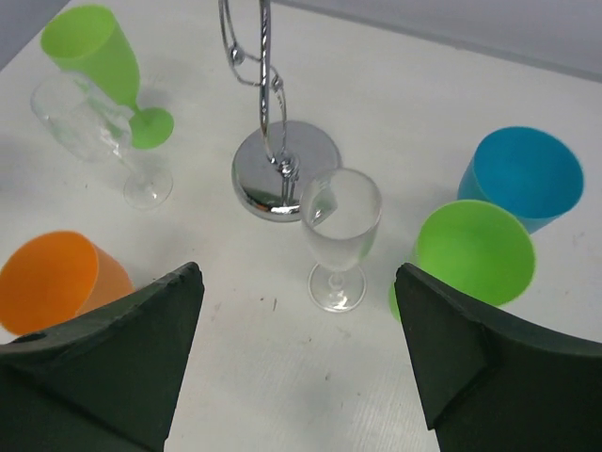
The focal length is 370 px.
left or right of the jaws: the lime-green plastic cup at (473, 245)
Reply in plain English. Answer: The lime-green plastic cup at (473, 245) is positioned to the gripper's right.
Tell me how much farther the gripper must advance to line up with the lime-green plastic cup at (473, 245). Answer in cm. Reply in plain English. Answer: The fingertips would draw even with the lime-green plastic cup at (473, 245) after a forward move of 10.2 cm.
